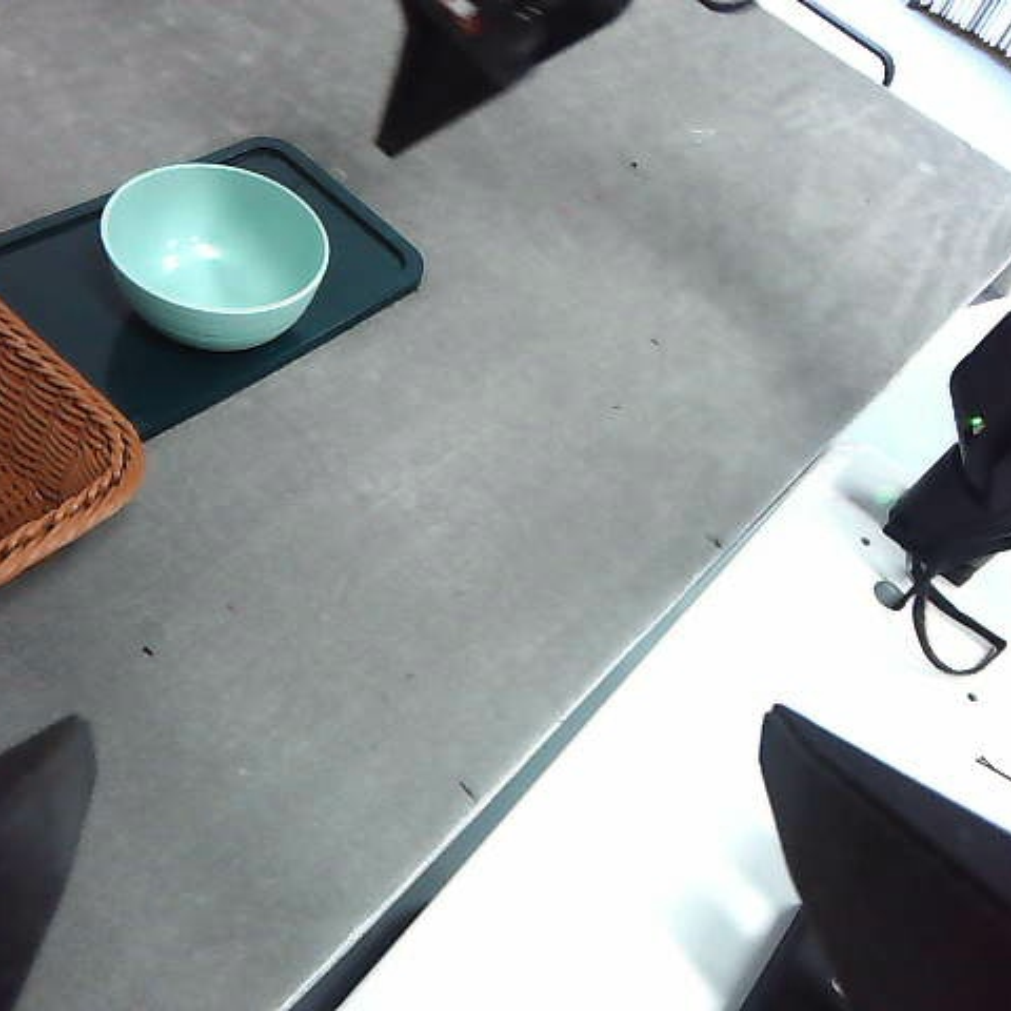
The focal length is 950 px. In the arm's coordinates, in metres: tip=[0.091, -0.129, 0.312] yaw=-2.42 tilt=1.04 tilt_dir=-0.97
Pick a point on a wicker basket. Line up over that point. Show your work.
Wicker basket: pixel (57, 453)
Where the gripper would land: below the picture
Offset right in the picture ≈ -0.128 m
Offset up in the picture ≈ 0.243 m
Picture right, in the arm's axes = (cos(yaw), sin(yaw)) = (cos(-2.42), sin(-2.42)) = (-0.751, -0.661)
Picture up, in the arm's axes = (-sin(yaw), cos(yaw)) = (0.661, -0.751)
Move = offset right × picture right + offset up × picture up = -0.128 × (-0.751, -0.661) + 0.243 × (0.661, -0.751) = (0.257, -0.098) m
Goal = tip + move = (0.091, -0.129) + (0.257, -0.098) = (0.348, -0.227) m
Distance to move = √(0.257² + (-0.098)²) = 0.275 m
Already lined up (within 0.02 m)? 0.275 ≥ 0.02, so no
